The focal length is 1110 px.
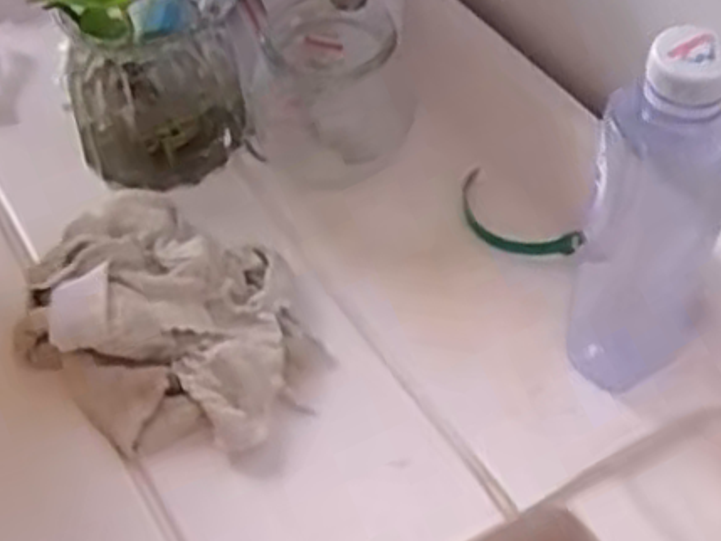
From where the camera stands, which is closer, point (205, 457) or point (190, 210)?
point (205, 457)

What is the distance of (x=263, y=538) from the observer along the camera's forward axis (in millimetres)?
499

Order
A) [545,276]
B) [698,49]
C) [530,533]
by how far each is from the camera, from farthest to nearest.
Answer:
[545,276]
[530,533]
[698,49]

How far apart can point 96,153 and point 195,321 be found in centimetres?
15.8

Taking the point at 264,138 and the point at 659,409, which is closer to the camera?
the point at 659,409

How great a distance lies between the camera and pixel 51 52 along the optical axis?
2.457 ft

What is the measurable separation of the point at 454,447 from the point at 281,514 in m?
0.089

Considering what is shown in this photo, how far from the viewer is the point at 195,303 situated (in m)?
0.546

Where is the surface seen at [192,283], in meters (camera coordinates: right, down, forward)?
(-0.083, 0.006, 0.551)

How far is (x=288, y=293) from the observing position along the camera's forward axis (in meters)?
0.566

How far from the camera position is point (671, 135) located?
1.430ft

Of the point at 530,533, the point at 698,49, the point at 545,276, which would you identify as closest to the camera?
the point at 698,49

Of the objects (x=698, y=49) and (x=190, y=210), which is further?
(x=190, y=210)

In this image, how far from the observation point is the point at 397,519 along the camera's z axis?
502 mm

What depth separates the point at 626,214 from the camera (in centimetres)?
46.8

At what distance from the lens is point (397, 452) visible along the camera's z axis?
1.733ft

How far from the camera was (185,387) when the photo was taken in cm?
52.4

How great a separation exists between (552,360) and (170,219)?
0.696 feet

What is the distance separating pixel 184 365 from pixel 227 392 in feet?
0.089

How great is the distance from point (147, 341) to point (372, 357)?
0.370 ft

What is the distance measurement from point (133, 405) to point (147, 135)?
0.171 metres

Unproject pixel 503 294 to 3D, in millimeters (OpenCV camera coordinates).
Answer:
(75, 13, 589)

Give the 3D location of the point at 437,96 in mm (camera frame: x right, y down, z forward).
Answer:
(44, -100, 640)
